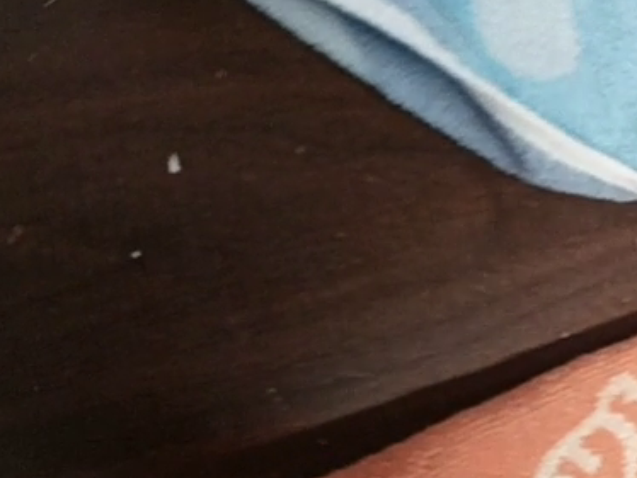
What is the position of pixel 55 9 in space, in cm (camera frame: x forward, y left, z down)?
(12.4, 6.4, -5.8)

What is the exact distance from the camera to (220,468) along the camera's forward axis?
11.8cm

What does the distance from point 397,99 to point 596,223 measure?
65 millimetres

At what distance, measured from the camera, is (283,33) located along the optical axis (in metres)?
0.134

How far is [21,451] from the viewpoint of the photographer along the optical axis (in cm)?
11.0

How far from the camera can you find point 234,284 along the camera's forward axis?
0.124m

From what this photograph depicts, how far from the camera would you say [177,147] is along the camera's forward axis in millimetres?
126

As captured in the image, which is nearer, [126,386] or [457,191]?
[126,386]

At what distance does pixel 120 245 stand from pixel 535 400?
10.1cm

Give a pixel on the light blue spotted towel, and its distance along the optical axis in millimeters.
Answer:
(569, 34), 146 millimeters

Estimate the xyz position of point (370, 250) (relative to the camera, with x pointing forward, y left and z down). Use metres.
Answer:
(0.131, -0.012, 0.003)

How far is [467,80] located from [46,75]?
9.4 centimetres

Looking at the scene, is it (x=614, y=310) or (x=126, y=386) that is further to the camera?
(x=614, y=310)

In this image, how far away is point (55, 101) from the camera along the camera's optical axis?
12.2 centimetres

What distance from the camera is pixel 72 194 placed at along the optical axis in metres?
0.120

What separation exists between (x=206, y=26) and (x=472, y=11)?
0.062 m

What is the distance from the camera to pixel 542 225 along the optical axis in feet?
0.464
